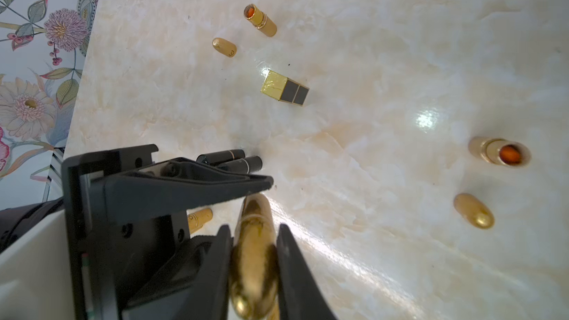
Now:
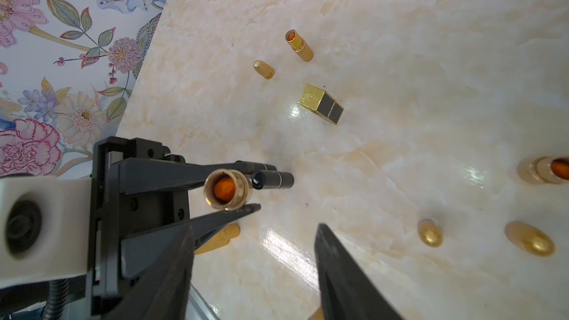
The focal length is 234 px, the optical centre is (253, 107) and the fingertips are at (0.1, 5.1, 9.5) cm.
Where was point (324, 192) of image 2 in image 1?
[292, 174]
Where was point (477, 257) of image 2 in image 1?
[428, 226]
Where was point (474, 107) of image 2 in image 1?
[434, 85]
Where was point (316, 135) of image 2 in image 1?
[282, 117]
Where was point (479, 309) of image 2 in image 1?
[427, 270]
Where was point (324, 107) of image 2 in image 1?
[288, 94]
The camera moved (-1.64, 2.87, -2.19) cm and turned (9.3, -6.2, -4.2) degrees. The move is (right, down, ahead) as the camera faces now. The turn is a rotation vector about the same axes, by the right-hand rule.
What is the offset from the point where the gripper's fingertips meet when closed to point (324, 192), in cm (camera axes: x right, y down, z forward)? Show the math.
Match in image 1: (292, 174)
Lens distortion: small
Without the rotation = (292, 174) rotated by (-9.3, 6.2, 4.2) degrees = (315, 224)
Disparity in y = 224 − 192 = 32 px
Pixels from centre = 224 − 107 = 117 px
Depth = (focal length × move down − pixels from centre × move ahead) ÷ disparity = (234 × 2.87 − 117 × (-2.19)) ÷ 32 = (671.58 − (-256.23)) ÷ 32 = 927.81 ÷ 32 = 29.0 cm
Right of the camera ≈ 8.8 cm
Down from the camera ≈ 9.8 cm
Offset = (right, down, depth) − fingertips = (8.8, 9.8, 29.0) − (0.1, 5.1, 9.5) = (8.7, 4.7, 19.5) cm
Between the fingers? no
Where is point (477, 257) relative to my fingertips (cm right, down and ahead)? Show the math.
Match in image 1: (428, 226)
Lens distortion: small
Without the rotation = (428, 226) rotated by (-9.3, 6.2, 4.2) degrees = (483, 312)
Disparity in y = 312 − 257 = 55 px
Pixels from centre = 312 − 107 = 205 px
Depth = (focal length × move down − pixels from centre × move ahead) ÷ disparity = (234 × 2.87 − 205 × (-2.19)) ÷ 55 = (671.58 − (-448.95)) ÷ 55 = 1120.53 ÷ 55 = 20.4 cm
Right of the camera ≈ 19.6 cm
Down from the camera ≈ 12.2 cm
Offset = (right, down, depth) − fingertips = (19.6, 12.2, 20.4) − (0.1, 5.1, 9.5) = (19.5, 7.1, 10.9) cm
Between the fingers? no
